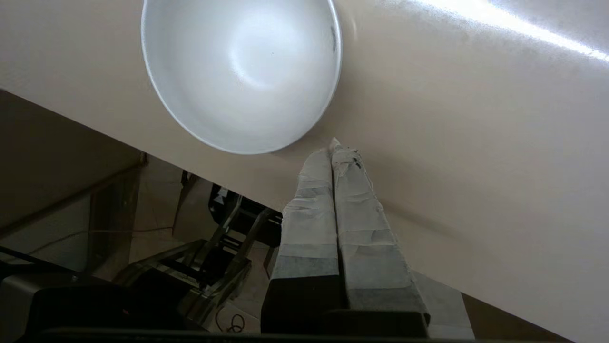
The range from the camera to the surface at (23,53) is 9.4 inches.
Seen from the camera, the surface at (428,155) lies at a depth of 8.2 inches.
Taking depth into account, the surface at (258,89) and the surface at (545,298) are 10.6 inches apart.
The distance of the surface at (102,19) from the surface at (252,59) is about 4.5 inches.
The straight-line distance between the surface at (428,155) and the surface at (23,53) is 12.6 inches.
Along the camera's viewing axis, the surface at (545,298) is 9.2 inches out.
